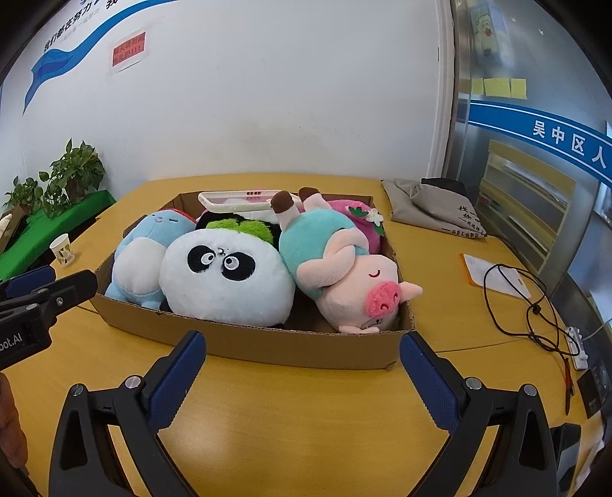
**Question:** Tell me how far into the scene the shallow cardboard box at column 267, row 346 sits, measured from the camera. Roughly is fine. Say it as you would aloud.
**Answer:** Twenty-three centimetres

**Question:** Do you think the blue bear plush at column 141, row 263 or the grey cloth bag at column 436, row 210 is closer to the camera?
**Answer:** The blue bear plush

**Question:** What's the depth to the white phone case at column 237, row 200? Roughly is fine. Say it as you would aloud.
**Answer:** Thirty-one centimetres

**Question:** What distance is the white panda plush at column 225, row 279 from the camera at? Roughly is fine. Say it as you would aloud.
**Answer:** Twenty-two centimetres

